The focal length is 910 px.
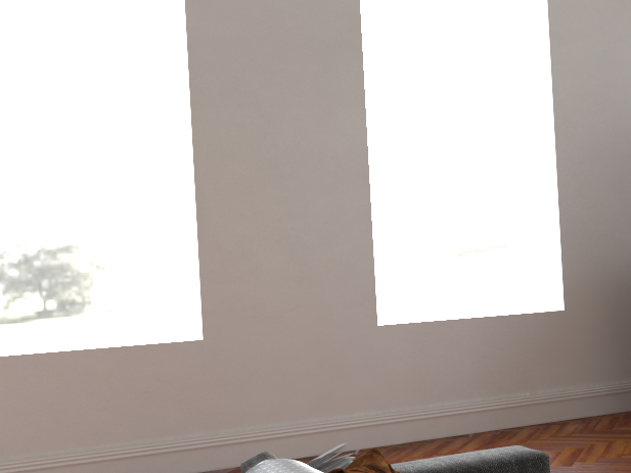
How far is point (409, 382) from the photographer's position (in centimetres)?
663

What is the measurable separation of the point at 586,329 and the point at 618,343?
34 centimetres

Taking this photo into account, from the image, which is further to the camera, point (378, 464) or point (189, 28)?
point (189, 28)

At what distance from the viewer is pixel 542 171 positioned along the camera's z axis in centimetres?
735

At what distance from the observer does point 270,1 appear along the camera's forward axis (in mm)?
6440

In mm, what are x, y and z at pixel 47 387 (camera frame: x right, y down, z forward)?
(-1665, 949, 5809)

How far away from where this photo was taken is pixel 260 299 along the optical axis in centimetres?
629

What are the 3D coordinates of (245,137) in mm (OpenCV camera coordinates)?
(-471, -678, 6325)

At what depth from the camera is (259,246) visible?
249 inches

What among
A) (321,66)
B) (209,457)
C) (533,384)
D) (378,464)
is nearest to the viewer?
(378,464)

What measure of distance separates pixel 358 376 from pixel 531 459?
364 centimetres

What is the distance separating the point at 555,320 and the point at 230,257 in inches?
105

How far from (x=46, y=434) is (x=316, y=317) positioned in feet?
6.28

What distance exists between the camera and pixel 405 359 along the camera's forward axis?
6633 millimetres

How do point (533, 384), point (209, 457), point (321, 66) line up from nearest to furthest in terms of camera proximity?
1. point (209, 457)
2. point (321, 66)
3. point (533, 384)

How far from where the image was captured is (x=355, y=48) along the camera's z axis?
6.64 m

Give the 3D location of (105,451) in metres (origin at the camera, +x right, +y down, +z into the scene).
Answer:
(-1.33, 1.37, 5.89)

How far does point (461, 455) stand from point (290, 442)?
3.48m

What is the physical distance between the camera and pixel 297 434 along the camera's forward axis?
6.30 metres

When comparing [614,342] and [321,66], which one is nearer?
[321,66]

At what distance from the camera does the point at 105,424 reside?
591 cm

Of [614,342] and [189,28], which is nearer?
[189,28]

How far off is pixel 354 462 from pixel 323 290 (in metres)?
3.76
